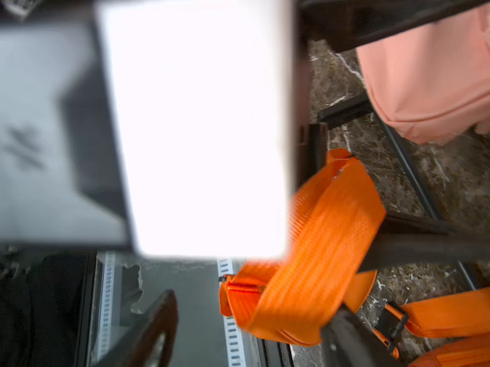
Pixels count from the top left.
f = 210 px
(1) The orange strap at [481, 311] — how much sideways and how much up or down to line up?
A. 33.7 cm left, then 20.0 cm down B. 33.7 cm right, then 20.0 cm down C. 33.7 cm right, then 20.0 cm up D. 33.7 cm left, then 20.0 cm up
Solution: B.
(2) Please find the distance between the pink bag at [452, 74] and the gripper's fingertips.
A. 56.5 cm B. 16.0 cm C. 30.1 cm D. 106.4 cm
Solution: C.
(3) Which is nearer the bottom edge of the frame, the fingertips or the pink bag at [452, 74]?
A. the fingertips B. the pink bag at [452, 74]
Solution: A.
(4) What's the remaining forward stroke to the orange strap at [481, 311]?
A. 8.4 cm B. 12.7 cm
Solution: B.
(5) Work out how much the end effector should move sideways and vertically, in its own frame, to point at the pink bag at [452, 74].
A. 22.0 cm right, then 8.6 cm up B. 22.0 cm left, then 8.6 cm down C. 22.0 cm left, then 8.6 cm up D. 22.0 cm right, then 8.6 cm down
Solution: A.
